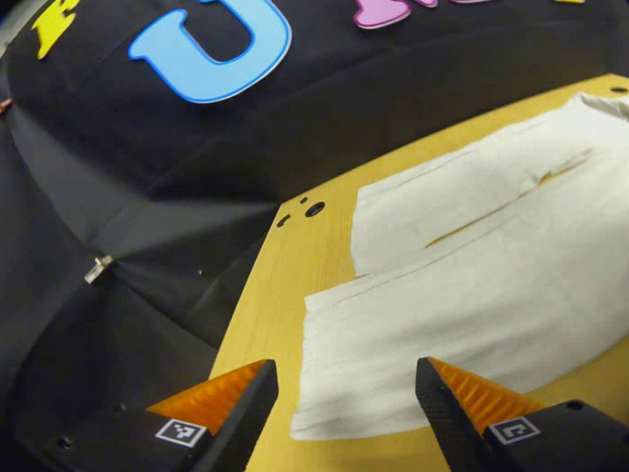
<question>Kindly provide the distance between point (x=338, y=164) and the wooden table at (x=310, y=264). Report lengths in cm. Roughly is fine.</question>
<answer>34 centimetres</answer>
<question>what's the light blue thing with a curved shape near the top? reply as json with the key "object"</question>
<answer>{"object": "letter u"}</answer>
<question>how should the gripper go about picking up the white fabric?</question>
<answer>pinch it gently at an edge or corner and lift slowly so it doesn't bunch up or drag.</answer>
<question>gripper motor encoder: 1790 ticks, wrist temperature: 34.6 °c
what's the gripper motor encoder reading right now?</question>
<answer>the gripper motor encoder reads 1790 ticks.</answer>
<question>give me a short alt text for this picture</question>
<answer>a robot gripper with orange-lined fingers reaches over pale cloth laid on a wooden table, with a dark backdrop behind.</answer>
